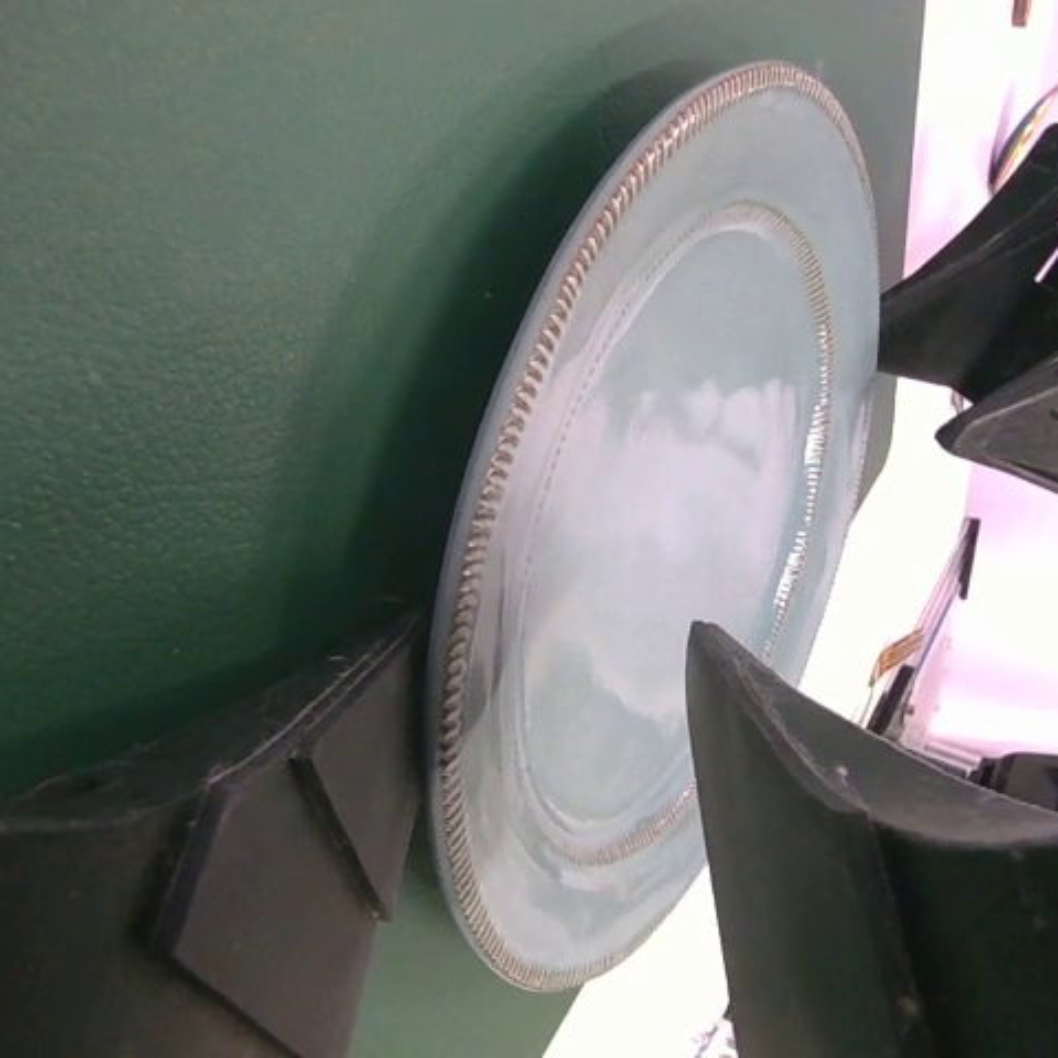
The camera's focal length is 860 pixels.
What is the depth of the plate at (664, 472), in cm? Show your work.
Actual size ≈ 20.7 cm
Edges: (507, 978), (793, 67)
Size in the image = sqrt((793 - 507)^2 + (978 - 67)^2) = 955 px
Distance from the camera = focal length * actual size / size in the image = 860 * 20.7 / 955 = 18.6 cm
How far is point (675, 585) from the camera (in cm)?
22.7
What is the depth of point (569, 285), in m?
0.130
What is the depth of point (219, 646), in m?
0.120
